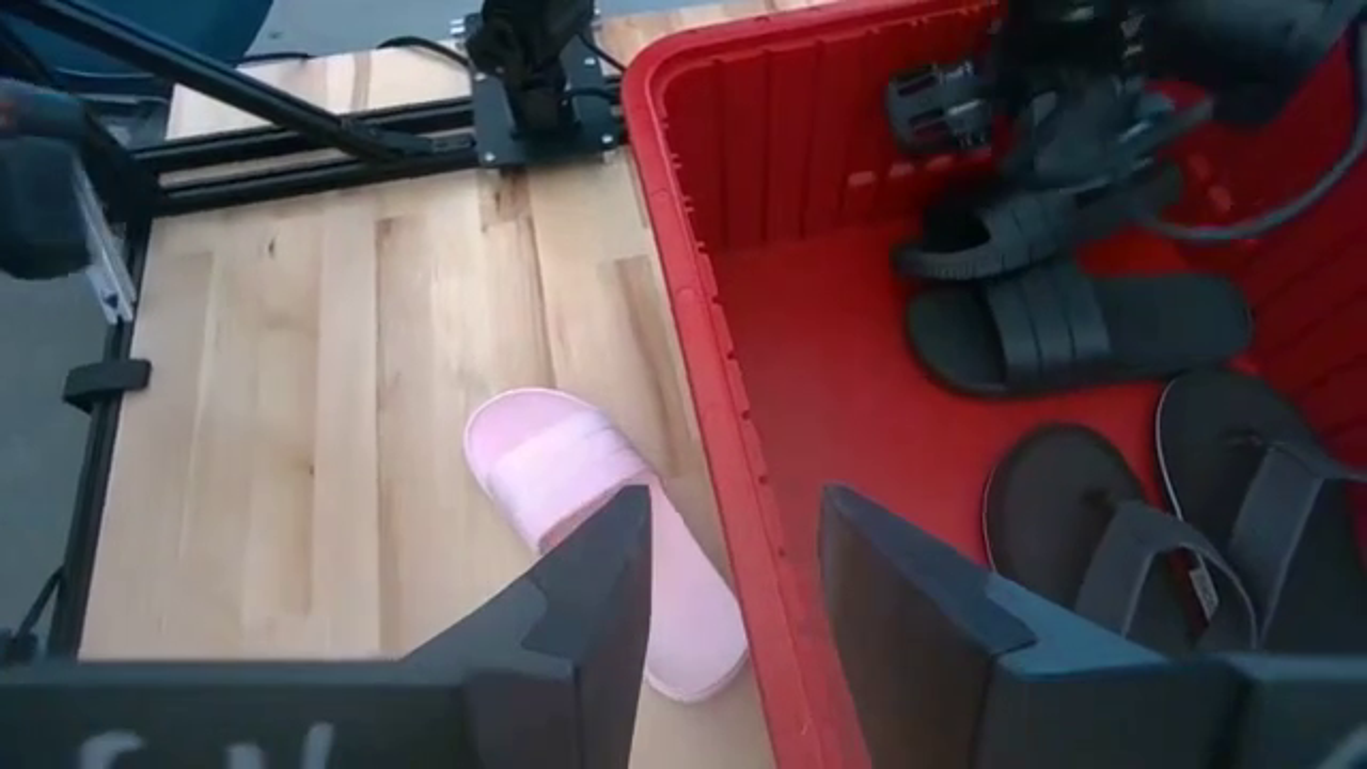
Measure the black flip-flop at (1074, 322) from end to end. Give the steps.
Physical size ≈ 24.5 cm
Opposite edges: (911, 343), (1244, 301)
Size in the image = √((1244 - 911)² + (343 - 301)²) = 336 px
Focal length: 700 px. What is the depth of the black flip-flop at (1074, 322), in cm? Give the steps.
Depth = focal length · physical size / size in the image = 700 · 24.5 / 336 = 51.0 cm
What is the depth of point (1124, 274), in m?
0.546
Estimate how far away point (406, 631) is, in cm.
46.1
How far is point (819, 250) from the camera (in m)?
0.582
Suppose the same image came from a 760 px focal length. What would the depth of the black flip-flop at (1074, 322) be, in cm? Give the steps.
Depth = focal length · physical size / size in the image = 760 · 24.5 / 336 = 55.4 cm
